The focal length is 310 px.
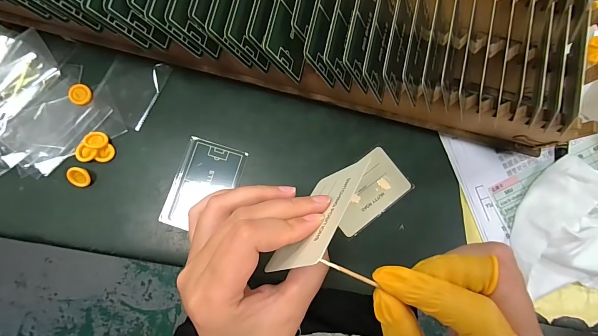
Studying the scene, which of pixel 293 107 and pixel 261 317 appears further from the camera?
pixel 293 107

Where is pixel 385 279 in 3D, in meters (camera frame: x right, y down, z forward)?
(0.043, 0.056, 0.155)

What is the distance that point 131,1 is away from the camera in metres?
0.215

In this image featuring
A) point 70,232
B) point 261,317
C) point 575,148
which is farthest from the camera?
point 575,148

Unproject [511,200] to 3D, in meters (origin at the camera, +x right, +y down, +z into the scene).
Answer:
(0.217, 0.033, 0.318)

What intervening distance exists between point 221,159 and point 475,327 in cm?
24.6

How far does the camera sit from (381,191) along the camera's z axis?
31.4cm

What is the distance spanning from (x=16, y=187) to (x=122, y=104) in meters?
0.124

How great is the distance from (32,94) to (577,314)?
0.579 m

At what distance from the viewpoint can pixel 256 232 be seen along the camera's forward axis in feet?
0.513

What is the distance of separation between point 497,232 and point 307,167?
203mm

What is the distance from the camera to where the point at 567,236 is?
0.277m

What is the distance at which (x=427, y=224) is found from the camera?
31.3 centimetres

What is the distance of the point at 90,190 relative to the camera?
0.982 feet

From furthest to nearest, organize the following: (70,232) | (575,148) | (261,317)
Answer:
1. (575,148)
2. (70,232)
3. (261,317)

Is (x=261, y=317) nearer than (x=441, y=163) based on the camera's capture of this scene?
Yes

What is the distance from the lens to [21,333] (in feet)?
3.099

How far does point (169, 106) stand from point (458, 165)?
0.302 meters

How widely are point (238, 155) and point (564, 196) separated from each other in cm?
31.9

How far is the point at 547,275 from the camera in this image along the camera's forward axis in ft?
0.994

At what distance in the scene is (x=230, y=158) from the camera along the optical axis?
310 millimetres

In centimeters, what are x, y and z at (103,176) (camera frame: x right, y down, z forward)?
(-19.2, 0.8, 30.3)

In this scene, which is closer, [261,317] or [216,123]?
[261,317]
